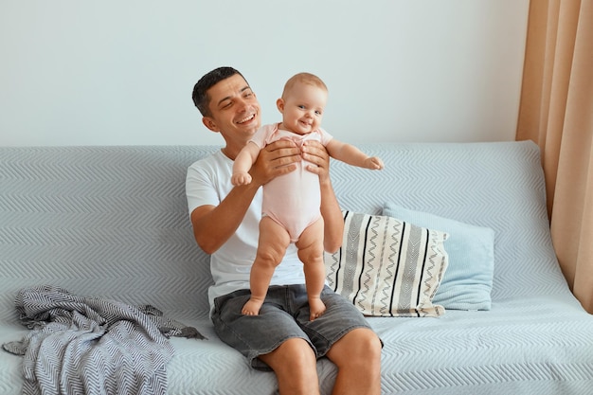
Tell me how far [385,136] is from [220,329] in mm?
1134

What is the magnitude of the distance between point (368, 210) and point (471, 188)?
37cm

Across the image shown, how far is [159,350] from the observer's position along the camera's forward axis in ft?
5.74

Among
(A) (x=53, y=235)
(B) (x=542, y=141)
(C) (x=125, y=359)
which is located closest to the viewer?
(C) (x=125, y=359)

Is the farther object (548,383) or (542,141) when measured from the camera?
(542,141)

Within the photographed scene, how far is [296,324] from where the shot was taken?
183 centimetres

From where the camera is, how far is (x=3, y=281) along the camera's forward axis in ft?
6.95

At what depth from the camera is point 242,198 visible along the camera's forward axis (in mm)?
1811

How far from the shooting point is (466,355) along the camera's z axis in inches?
72.4

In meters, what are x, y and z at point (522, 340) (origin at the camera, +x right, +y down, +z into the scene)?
(0.58, 0.37, 1.89)

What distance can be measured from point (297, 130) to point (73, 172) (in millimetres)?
842

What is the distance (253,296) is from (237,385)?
0.71ft

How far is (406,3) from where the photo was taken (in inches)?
105

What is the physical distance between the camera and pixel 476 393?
1819 mm

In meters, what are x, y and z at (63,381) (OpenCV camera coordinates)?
(-0.51, 0.40, 1.61)

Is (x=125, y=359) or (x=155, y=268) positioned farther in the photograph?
(x=155, y=268)

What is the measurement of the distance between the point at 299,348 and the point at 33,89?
134cm

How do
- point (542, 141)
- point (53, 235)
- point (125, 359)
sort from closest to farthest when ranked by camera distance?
point (125, 359) → point (53, 235) → point (542, 141)

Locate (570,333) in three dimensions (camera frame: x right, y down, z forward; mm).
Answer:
(723, 359, 1952)

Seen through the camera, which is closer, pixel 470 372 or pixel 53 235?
pixel 470 372

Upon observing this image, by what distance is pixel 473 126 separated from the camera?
2.81m

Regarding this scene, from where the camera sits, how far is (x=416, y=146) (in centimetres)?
248

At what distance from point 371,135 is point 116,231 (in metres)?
1.02
